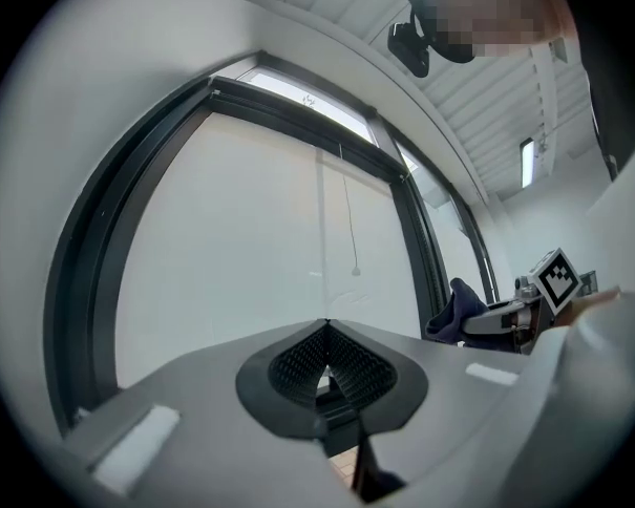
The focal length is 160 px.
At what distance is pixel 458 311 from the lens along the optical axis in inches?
6.84

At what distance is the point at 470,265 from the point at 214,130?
1905 mm

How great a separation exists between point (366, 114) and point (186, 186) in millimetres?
1382

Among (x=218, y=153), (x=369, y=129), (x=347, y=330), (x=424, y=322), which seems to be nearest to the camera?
(x=347, y=330)

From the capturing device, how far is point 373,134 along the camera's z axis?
89.9 centimetres

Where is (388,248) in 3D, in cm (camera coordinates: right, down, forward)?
(24.4, -1.9, 51.2)

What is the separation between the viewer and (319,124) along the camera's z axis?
16.41 inches

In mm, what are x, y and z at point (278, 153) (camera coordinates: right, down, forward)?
(-118, -297, 415)

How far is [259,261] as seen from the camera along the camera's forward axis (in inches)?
11.76

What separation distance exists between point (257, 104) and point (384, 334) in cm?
58.9

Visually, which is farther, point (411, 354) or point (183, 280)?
point (183, 280)

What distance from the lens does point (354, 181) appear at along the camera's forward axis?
0.55 meters

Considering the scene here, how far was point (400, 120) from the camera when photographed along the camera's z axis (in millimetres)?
1012

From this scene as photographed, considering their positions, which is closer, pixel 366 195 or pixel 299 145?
pixel 299 145

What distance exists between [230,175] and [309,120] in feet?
1.00

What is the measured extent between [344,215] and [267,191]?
22.9cm

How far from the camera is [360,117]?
987mm

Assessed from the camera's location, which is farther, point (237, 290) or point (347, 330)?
point (237, 290)

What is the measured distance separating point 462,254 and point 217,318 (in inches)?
62.18

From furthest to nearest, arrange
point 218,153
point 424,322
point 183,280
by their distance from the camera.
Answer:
point 424,322
point 218,153
point 183,280

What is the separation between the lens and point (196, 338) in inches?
8.11

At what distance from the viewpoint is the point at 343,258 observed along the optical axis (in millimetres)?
401

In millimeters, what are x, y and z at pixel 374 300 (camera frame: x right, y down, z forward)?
(151, 127, 404)
